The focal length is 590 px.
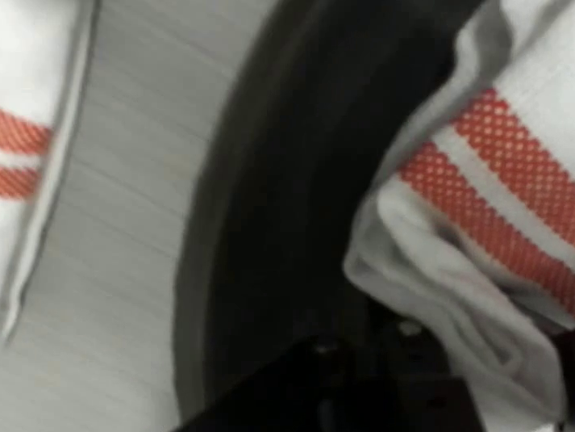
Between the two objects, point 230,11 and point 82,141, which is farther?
point 82,141

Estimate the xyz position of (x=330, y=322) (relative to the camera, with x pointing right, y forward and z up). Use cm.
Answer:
(1.3, 18.4, -3.3)

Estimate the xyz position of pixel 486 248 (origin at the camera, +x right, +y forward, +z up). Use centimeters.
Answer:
(4.6, 13.3, -0.7)

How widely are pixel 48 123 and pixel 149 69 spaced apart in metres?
0.031

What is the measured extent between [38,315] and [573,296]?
176 millimetres

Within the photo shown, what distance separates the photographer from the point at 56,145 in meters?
0.173

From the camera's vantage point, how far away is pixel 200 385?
0.692ft

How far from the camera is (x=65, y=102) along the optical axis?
166 millimetres

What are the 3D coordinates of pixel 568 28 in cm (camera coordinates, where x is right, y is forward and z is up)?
(5.5, 11.4, 3.6)

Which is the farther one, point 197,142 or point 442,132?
point 197,142

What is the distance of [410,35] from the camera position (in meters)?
0.137

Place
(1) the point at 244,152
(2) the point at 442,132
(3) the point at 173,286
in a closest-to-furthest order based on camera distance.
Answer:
(2) the point at 442,132, (1) the point at 244,152, (3) the point at 173,286

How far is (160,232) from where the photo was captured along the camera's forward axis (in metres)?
0.184

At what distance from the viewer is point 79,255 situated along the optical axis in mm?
196

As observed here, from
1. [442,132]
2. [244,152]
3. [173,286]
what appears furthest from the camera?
[173,286]

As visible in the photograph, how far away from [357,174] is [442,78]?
3.3 cm

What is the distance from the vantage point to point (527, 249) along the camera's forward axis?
132 millimetres

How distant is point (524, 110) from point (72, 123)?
0.393 feet

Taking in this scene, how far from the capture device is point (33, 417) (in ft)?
0.808

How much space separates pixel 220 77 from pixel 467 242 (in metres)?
0.074

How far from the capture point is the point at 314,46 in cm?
14.4

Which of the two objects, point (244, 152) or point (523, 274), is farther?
point (244, 152)

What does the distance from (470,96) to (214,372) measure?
0.129 metres
